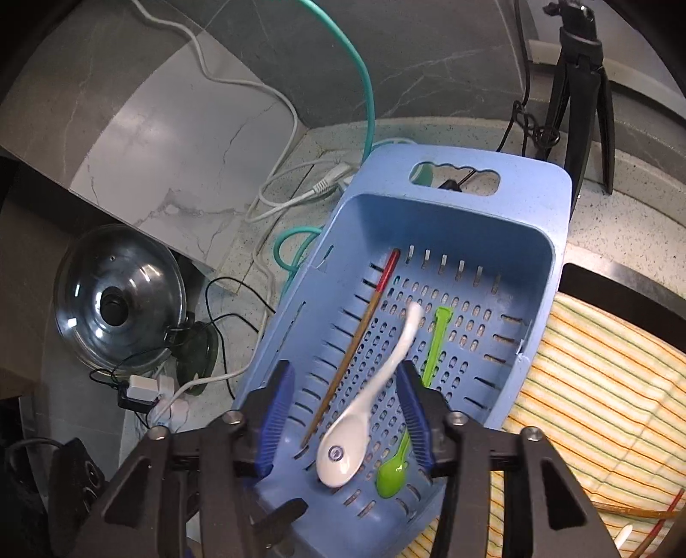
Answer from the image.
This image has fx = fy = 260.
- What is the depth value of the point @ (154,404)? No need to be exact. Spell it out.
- three hundred fifty millimetres
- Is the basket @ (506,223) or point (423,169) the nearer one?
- the basket @ (506,223)
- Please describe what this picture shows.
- A gripper is positioned over a blue perforated plastic basket holding a white spoon, a green spoon and a thin stick with a red end, with a striped cloth, cables, a glass lid and a black tripod nearby.
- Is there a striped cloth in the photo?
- Yes, there is.
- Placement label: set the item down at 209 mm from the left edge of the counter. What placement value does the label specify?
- 209 mm
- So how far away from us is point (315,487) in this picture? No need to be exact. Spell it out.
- two hundred one millimetres
